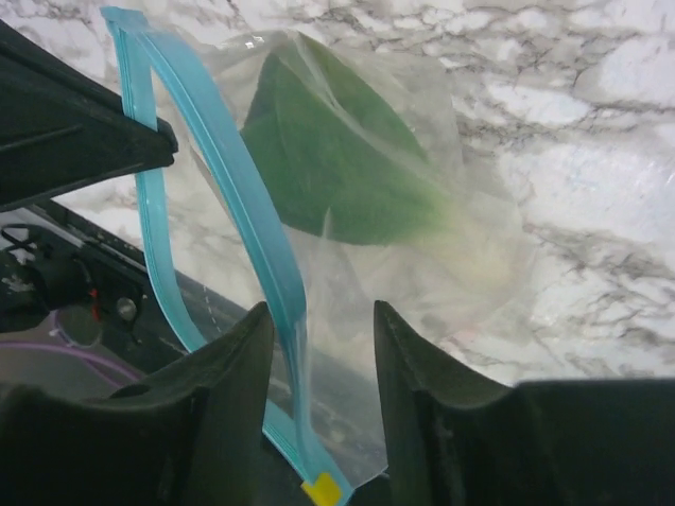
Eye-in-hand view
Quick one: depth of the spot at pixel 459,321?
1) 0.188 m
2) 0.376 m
2
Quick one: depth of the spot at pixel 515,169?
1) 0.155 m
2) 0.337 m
2
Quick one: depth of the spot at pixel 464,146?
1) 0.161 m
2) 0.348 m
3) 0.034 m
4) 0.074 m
2
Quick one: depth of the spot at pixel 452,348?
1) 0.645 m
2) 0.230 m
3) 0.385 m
3
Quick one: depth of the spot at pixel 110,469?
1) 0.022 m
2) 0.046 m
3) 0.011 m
2
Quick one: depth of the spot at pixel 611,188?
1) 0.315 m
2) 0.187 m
1
